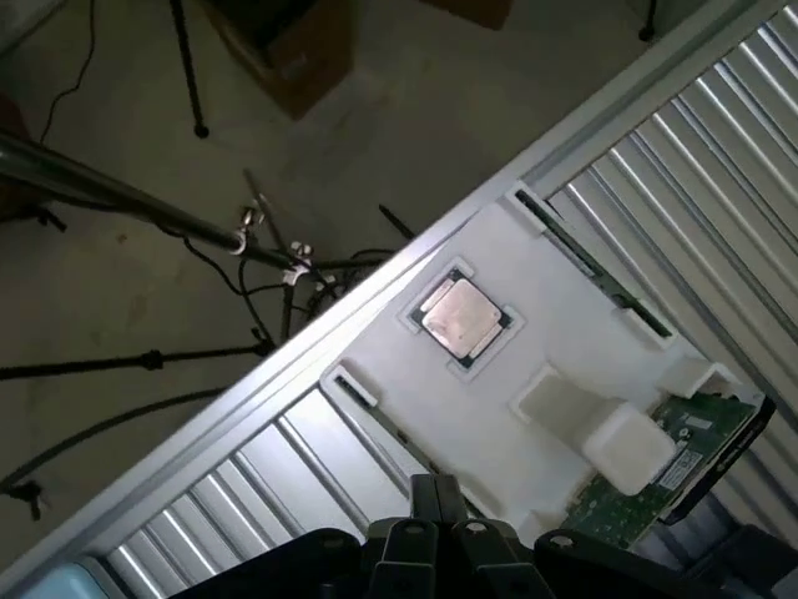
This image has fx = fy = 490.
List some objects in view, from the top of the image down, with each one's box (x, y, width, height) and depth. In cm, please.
1. cardboard box: [204, 0, 150, 120], 101.7 cm
2. black tripod: [170, 0, 39, 139], 120.4 cm
3. black tripod: [638, 0, 19, 42], 119.9 cm
4. white plastic tray: [322, 195, 411, 343], 33.1 cm
5. black tripod: [0, 329, 274, 52], 86.2 cm
6. green circuit board: [560, 394, 196, 155], 27.8 cm

